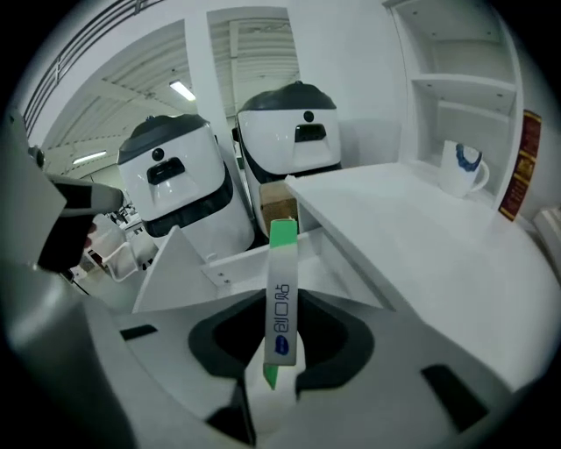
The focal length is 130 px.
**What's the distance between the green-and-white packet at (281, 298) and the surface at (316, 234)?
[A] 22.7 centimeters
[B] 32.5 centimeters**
[A]

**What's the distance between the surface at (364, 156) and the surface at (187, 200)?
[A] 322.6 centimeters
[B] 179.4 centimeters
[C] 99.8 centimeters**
[C]

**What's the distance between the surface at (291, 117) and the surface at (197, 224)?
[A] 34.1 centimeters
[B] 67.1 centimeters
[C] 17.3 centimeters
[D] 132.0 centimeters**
[B]

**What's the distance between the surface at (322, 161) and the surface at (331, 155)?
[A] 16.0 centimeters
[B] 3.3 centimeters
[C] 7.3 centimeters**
[C]

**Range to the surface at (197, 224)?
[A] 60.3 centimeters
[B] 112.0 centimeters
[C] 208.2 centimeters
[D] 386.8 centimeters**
[A]

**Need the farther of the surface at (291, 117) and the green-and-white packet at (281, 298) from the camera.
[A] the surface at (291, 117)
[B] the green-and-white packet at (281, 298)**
[A]

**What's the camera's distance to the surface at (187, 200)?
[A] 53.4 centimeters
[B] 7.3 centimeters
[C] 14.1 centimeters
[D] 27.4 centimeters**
[A]

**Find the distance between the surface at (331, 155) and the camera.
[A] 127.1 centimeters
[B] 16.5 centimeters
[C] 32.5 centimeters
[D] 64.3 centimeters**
[D]

